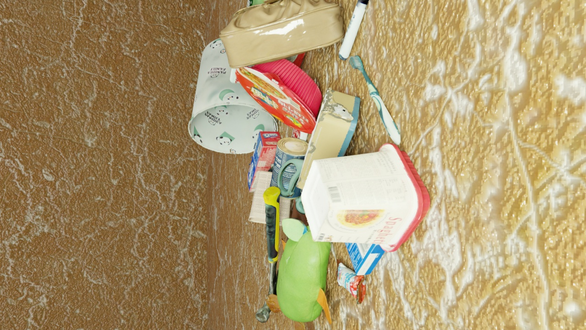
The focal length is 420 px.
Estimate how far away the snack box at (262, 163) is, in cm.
114.5
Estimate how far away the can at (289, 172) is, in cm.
87.9
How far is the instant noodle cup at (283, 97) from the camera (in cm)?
80.1
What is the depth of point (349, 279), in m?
0.656
